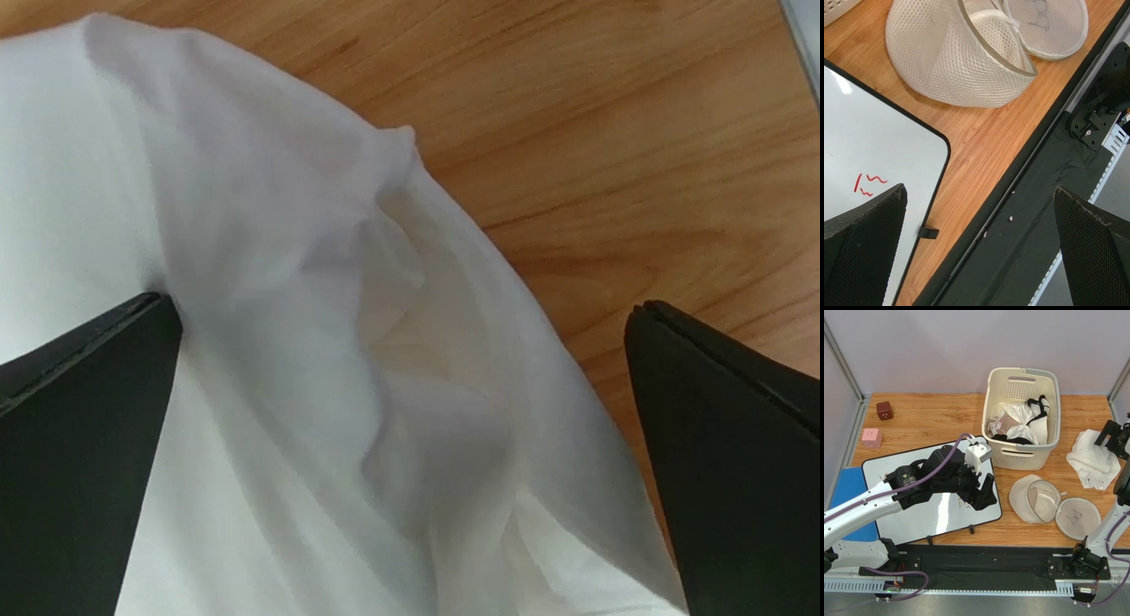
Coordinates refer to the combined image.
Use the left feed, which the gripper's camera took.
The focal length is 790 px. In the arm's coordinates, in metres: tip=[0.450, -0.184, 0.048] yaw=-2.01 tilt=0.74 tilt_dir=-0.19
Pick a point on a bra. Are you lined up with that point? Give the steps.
Bra: pixel (179, 234)
Spot straight below the gripper: (404, 311)
Error right in the image ~ -0.038 m
Error up in the image ~ 0.017 m
Image right, in the arm's axes = (cos(yaw), sin(yaw)) = (cos(-2.01), sin(-2.01)) = (-0.425, -0.905)
Image up, in the arm's axes = (-sin(yaw), cos(yaw)) = (0.905, -0.425)
Move = error right * image right + error up * image up = -0.038 * (-0.425, -0.905) + 0.017 * (0.905, -0.425) = (0.032, 0.027) m
New position = tip + move = (0.450, -0.184) + (0.032, 0.027) = (0.482, -0.157) m
Length of the move = sqrt(0.032**2 + 0.027**2) = 0.042 m
Lined up (within 0.02 m)? 0.042 >= 0.02, so no
